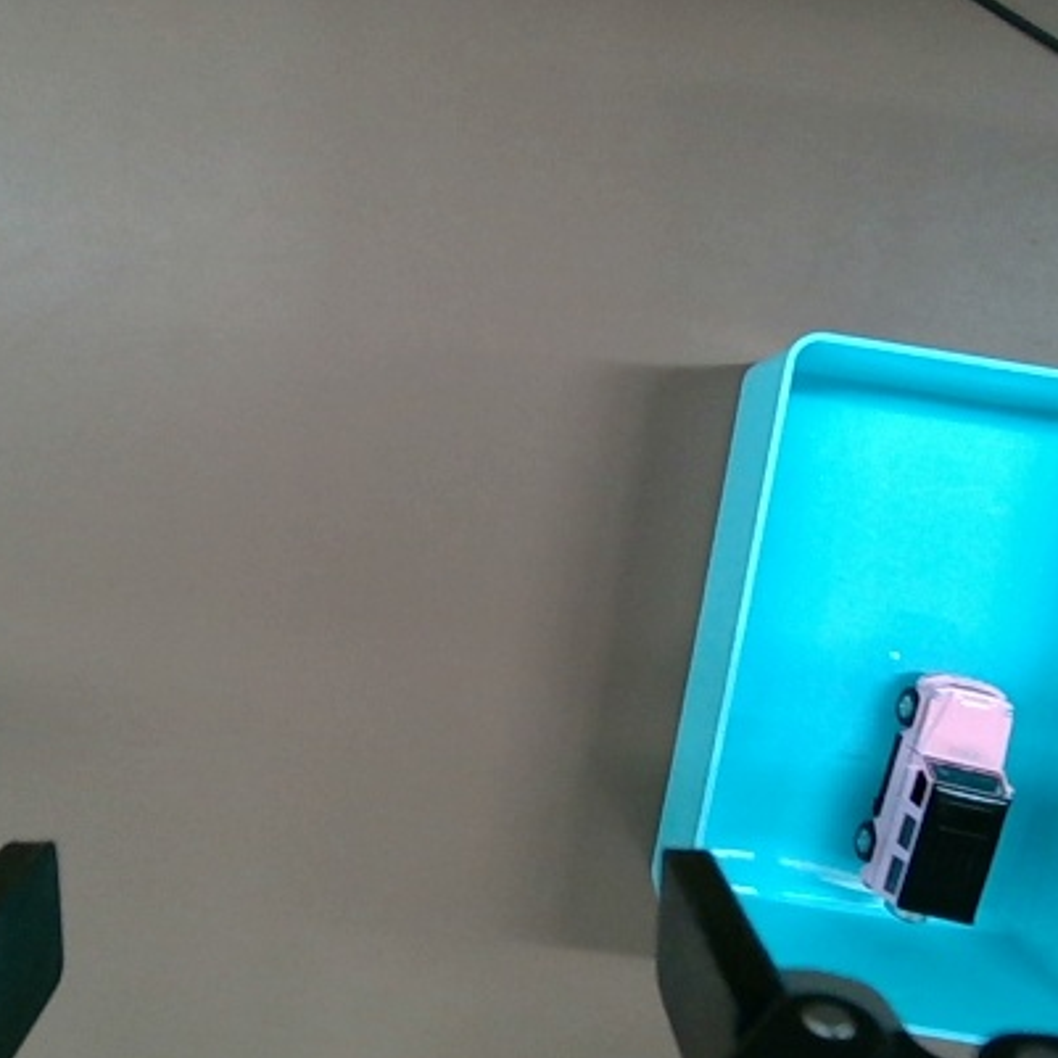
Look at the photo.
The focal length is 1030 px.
Can you estimate how long the pink jeep toy at column 932, row 837 is?
[1] 465 mm
[2] 245 mm
[3] 129 mm
[4] 68 mm
[3]

Camera distance of the turquoise bin at column 1048, row 534?
[1] 296 mm
[2] 157 mm
[3] 558 mm
[3]

